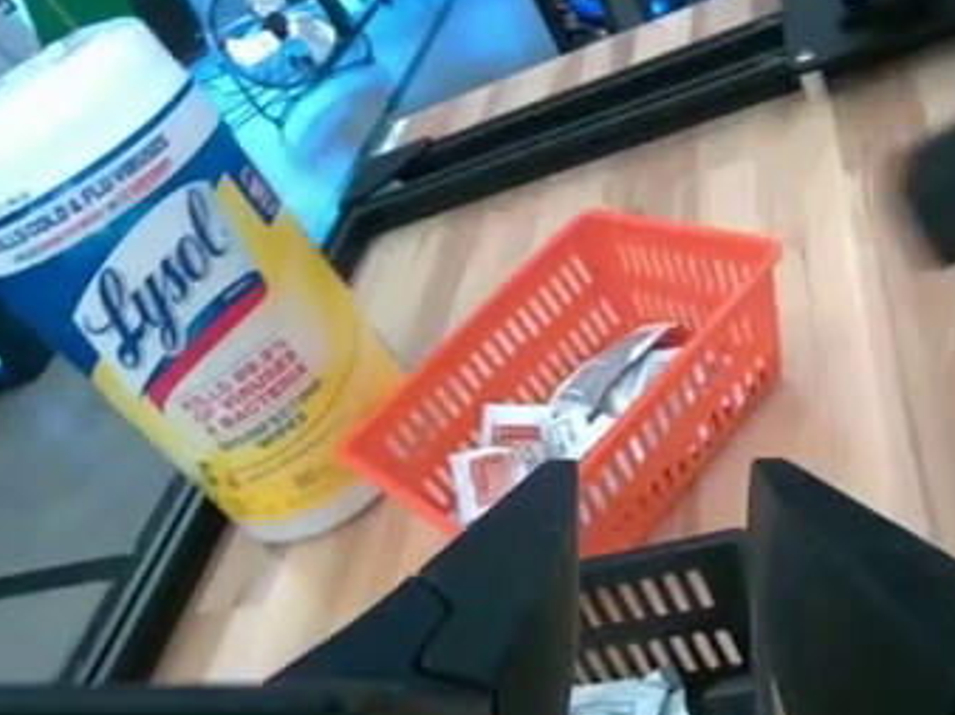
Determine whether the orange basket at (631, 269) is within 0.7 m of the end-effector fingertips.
yes
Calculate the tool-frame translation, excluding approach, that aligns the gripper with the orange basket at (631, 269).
right: 0.009 m, down: 0.051 m
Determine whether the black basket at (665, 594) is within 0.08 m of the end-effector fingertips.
no
